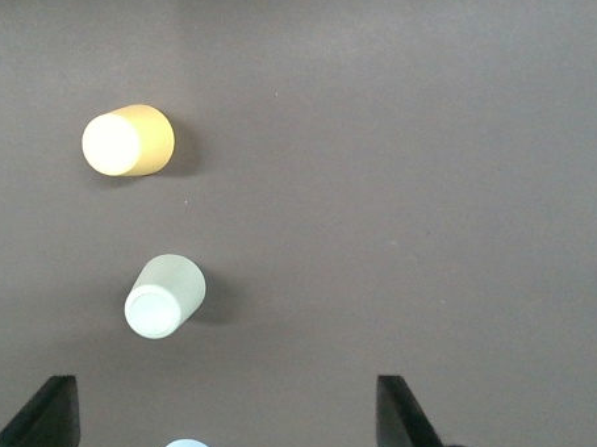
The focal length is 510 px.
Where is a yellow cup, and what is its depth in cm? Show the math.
Pixel: (129, 141)
Edge pixels: (123, 107), (132, 175)
Apparent span = sqrt((132 - 123)^2 + (175 - 107)^2) = 69 px
Actual span ≈ 6.6 cm
Depth = focal length * actual span / apparent span = 510 * 6.6 / 69 = 48.8 cm
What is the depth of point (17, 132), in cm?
56.1
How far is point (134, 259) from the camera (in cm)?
57.9
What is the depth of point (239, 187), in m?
0.55
